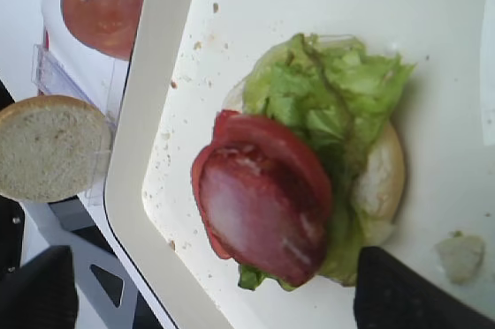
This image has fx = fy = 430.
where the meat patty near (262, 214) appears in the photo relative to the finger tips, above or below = above
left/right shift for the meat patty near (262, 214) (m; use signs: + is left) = -0.015
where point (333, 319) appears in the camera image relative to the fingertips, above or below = below
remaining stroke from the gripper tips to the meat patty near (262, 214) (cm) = 2.2
